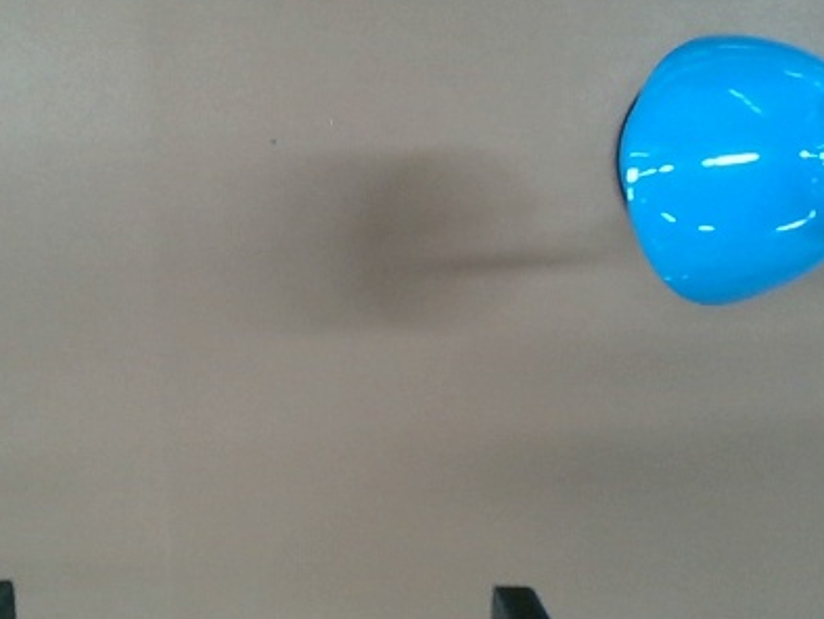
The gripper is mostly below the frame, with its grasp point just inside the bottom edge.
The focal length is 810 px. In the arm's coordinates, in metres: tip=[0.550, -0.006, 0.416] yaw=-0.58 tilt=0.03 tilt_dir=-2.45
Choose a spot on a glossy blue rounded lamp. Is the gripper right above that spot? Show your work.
Glossy blue rounded lamp: pixel (758, 157)
Where the gripper would land: (298, 309)
Offset right in the image ≈ 0.187 m
Offset up in the image ≈ 0.095 m
Image right, in the arm's axes = (cos(yaw), sin(yaw)) = (cos(-0.58), sin(-0.58)) = (0.836, -0.548)
Image up, in the arm's axes = (-sin(yaw), cos(yaw)) = (0.548, 0.836)
Move = offset right × image right + offset up × image up = 0.187 × (0.836, -0.548) + 0.095 × (0.548, 0.836) = (0.208, -0.023) m
Goal = tip + move = (0.550, -0.006) + (0.208, -0.023) = (0.758, -0.029) m
Distance to move = √(0.208² + (-0.023)²) = 0.209 m
Lined up (within 0.02 m)? 0.209 ≥ 0.02, so no
